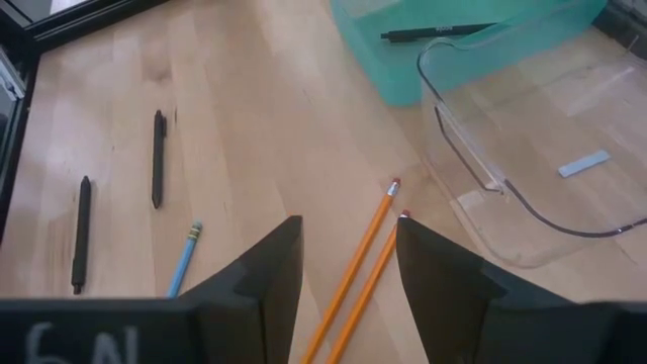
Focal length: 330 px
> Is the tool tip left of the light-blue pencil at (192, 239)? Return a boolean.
false
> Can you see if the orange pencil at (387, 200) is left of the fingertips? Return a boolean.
false
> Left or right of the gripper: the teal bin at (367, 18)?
right
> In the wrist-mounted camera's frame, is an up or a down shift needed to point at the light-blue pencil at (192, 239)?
down
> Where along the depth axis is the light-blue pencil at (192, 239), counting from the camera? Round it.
13 in
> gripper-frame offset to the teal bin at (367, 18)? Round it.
right: 2 in, up: 4 in and forward: 15 in
